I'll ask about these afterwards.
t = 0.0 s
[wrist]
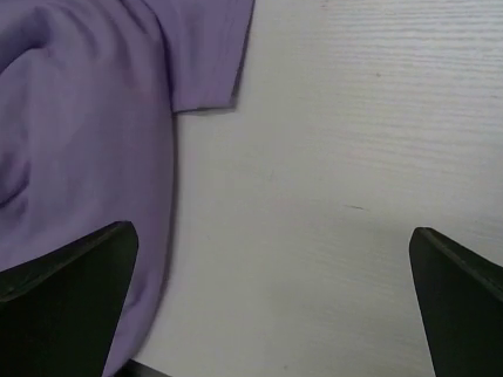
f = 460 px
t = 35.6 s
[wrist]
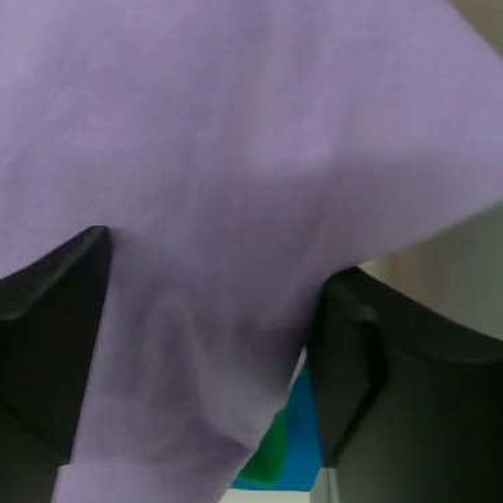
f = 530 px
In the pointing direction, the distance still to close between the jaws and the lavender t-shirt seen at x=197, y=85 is 3.2 cm.
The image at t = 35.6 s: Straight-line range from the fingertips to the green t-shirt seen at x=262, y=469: 11.2 cm.
